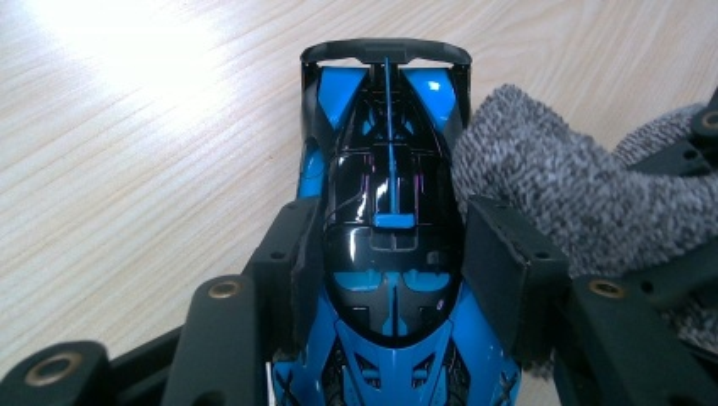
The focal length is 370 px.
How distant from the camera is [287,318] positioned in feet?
0.237

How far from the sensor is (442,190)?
100mm

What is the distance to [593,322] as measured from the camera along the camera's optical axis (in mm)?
56

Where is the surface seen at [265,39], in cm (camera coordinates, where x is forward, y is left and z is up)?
(20.6, 5.3, 9.2)

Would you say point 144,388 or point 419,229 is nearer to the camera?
point 144,388

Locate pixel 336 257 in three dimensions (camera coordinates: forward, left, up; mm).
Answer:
(94, 6, -14)

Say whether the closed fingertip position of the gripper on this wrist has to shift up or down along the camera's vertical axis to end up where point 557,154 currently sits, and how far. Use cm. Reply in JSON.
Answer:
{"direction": "up", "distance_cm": 2.0}

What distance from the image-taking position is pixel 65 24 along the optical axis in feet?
0.683

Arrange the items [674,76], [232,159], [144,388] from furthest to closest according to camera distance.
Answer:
[674,76] → [232,159] → [144,388]

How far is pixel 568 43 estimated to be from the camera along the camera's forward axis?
0.693 feet

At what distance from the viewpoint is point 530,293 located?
2.67 inches

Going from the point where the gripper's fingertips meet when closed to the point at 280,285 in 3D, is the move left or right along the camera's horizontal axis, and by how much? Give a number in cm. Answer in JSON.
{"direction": "left", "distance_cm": 2.5}

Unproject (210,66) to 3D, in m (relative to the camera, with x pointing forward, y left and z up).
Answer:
(0.192, 0.078, 0.072)

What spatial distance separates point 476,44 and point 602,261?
0.505 feet

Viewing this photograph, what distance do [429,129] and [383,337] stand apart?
2.56 inches

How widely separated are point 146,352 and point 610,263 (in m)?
0.108

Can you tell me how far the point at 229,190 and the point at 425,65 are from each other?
0.094 meters

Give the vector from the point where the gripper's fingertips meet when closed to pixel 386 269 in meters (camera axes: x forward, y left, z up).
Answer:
(-0.021, 0.003, -0.009)

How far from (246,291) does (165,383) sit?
0.062 feet

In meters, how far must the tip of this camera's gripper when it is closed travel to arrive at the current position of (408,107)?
0.041

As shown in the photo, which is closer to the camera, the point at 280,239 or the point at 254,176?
the point at 280,239

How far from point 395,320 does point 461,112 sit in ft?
0.265

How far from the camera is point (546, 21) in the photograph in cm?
22.2

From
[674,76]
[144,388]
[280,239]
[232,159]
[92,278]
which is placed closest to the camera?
[144,388]

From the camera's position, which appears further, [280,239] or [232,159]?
[232,159]

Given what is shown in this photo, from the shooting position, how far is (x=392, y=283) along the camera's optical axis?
3.59 inches

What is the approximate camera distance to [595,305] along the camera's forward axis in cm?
6.0
